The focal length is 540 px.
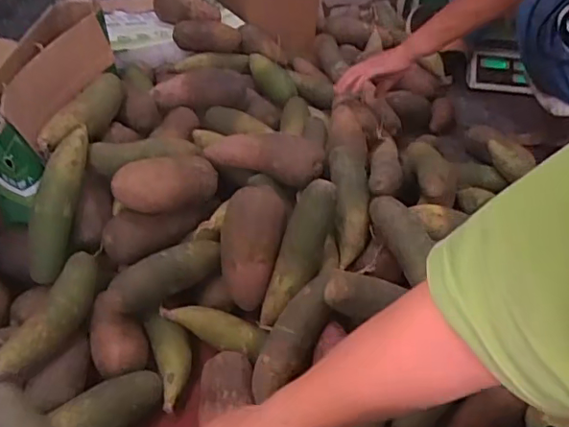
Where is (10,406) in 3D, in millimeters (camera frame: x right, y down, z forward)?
(-271, 190, 534)

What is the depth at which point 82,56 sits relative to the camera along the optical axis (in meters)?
0.992

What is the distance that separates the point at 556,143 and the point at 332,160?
694 millimetres

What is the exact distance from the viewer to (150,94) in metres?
0.964

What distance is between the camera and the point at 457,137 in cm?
122.2

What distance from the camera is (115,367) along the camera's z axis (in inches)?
27.30

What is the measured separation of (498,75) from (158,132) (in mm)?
965

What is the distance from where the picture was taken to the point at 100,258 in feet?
2.636

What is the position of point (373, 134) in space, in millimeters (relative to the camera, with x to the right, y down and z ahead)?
(161, -142, 976)

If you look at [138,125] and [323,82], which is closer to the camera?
[138,125]

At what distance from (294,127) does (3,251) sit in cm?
59.5

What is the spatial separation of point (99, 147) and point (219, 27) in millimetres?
537

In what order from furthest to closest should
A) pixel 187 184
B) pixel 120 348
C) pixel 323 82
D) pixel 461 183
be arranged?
pixel 323 82, pixel 461 183, pixel 187 184, pixel 120 348

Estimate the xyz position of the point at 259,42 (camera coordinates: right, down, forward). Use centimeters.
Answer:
(-6.0, -40.9, 129.8)

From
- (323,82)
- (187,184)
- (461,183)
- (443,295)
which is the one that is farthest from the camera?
(323,82)

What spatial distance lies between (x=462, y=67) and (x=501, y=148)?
1.500ft

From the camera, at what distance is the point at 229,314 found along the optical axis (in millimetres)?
748

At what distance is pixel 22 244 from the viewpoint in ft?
2.765

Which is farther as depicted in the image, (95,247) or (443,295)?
(95,247)

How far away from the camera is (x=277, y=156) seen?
829mm

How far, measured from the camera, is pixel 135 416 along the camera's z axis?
639mm

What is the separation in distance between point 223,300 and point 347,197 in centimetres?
22.9
